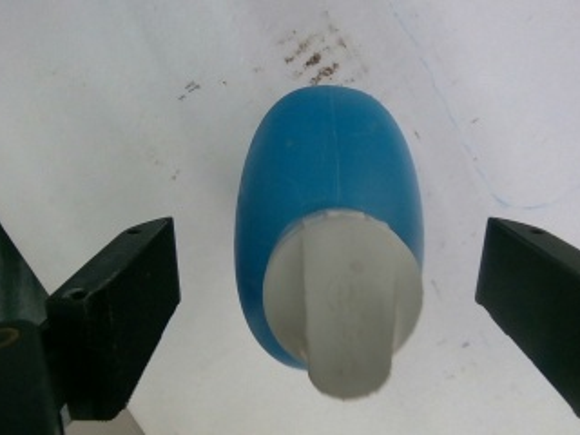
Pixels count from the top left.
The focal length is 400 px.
Comparing point (316, 323) with the bottle at (328, 171), the object at greater depth is the bottle at (328, 171).
In this photo, of point (86, 406) and point (444, 281), the more distant one is point (444, 281).
Judging by eye, point (26, 66) is 10.0 in from the camera.
Point (144, 104) has a depth from the camera of 10.2 in.
Judging by eye, point (441, 151) is 10.3 in from the camera.
Measured from the camera, point (401, 309) is 3.1 in away.
The estimated distance from point (444, 281) to the bottle at (328, 171) is 8.2 in.
